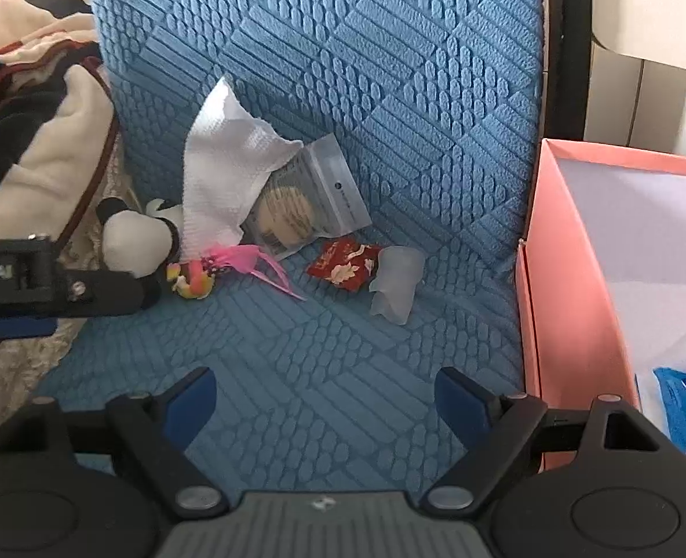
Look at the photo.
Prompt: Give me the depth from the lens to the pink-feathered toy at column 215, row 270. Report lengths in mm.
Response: About 352 mm from the camera.

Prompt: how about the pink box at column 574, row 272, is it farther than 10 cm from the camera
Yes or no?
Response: yes

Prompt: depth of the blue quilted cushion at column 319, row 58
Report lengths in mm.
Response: The blue quilted cushion at column 319, row 58 sits about 283 mm away.

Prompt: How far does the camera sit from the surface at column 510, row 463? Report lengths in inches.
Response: Estimated at 2.6 in.

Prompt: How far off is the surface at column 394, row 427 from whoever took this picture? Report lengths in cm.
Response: That's 24.4 cm.

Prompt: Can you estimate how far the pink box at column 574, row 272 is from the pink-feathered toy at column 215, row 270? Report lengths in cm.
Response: Roughly 27.5 cm in a straight line.

